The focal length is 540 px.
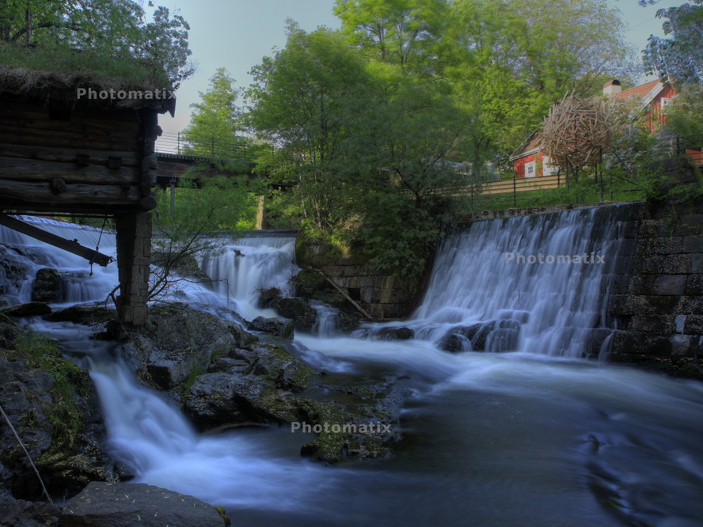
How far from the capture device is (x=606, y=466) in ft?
21.4

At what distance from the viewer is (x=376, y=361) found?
39.0 feet

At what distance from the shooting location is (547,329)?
12.5m

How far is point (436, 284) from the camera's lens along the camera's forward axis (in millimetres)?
16427

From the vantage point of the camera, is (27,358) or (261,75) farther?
(261,75)

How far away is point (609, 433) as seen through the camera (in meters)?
7.64

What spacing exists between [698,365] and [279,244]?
14973 mm

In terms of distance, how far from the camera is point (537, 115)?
30.9 m

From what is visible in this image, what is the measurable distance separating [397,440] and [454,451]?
2.47 feet

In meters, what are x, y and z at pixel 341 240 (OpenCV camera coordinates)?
(-0.34, -0.76, 18.29)

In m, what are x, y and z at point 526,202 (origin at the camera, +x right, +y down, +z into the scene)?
(5.66, -1.99, 17.75)

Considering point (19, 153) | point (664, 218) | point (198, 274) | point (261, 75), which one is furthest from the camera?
point (261, 75)

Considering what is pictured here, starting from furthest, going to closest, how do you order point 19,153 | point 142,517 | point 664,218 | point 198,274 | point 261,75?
point 261,75
point 198,274
point 664,218
point 19,153
point 142,517

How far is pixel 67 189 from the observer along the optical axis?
8.13 m

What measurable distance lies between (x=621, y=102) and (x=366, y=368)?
19.6m

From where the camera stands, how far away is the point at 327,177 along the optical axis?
58.5 feet

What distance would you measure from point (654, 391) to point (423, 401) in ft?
13.1

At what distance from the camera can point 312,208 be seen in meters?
19.3

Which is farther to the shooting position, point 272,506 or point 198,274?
point 198,274

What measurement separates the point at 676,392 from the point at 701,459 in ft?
9.27

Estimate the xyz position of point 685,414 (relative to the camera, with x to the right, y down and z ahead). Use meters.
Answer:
(5.13, 2.32, 8.47)

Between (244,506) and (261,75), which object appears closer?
(244,506)

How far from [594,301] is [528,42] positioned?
25.0 metres
